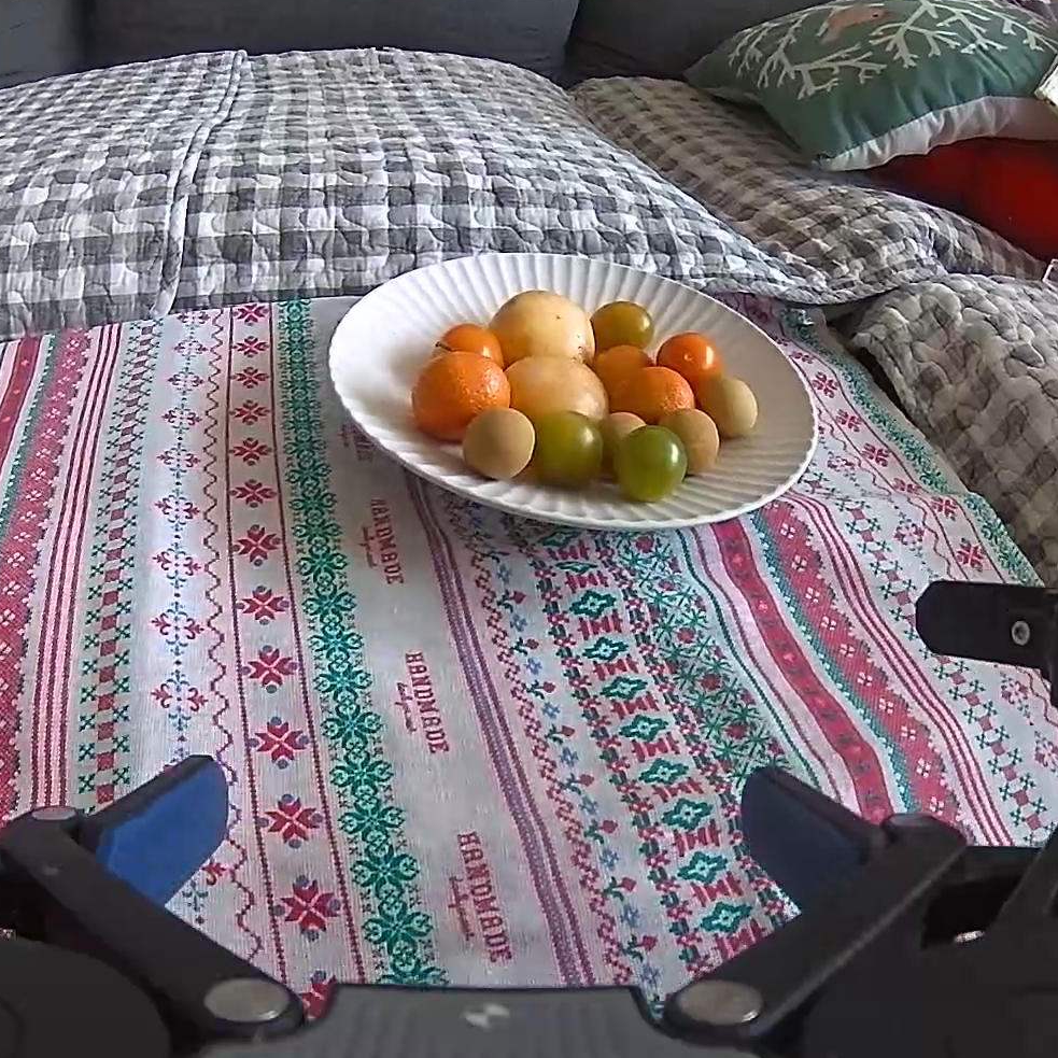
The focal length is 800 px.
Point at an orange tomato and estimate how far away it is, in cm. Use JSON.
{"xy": [457, 383], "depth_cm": 29.3}
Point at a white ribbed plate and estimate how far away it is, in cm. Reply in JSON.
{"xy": [386, 335], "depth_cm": 35.5}
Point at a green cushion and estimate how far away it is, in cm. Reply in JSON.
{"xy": [871, 78], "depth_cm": 46.7}
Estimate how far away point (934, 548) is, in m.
0.327
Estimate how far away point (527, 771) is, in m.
0.246
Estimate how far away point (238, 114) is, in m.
0.536
